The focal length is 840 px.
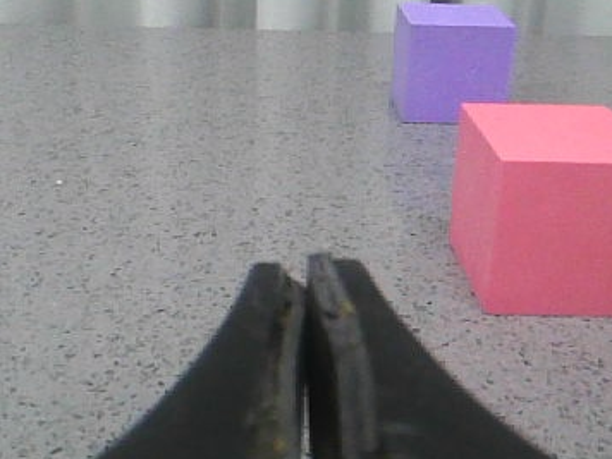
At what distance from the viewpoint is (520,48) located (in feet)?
2.18

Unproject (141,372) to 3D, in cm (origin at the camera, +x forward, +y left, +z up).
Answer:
(27.4, 5.2, -4.4)

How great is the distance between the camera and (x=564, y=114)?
12.90 inches

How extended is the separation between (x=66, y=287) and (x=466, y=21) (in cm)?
28.1

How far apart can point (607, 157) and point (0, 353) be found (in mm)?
212

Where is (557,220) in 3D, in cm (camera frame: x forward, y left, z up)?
(29.5, -8.7, 0.3)

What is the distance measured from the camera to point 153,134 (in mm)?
460

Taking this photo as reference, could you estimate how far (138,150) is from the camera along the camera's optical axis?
0.44 metres

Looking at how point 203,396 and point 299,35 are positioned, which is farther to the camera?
point 299,35

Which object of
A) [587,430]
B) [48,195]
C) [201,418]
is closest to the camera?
[201,418]

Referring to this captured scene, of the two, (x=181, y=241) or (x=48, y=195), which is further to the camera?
(x=48, y=195)

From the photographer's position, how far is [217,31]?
2.218 ft

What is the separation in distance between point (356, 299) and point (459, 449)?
0.04 meters

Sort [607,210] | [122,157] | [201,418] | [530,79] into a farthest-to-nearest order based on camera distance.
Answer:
[530,79]
[122,157]
[607,210]
[201,418]

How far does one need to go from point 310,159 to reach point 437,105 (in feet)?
0.32

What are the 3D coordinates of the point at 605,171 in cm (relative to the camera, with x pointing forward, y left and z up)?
(28.6, -10.1, 2.0)

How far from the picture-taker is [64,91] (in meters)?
0.53

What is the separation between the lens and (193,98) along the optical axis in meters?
0.52

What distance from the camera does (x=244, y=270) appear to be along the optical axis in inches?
13.13

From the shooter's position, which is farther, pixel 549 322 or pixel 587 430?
pixel 549 322

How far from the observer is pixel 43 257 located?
33.7 centimetres

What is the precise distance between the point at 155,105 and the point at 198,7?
22.6cm

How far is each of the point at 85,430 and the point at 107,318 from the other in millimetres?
56
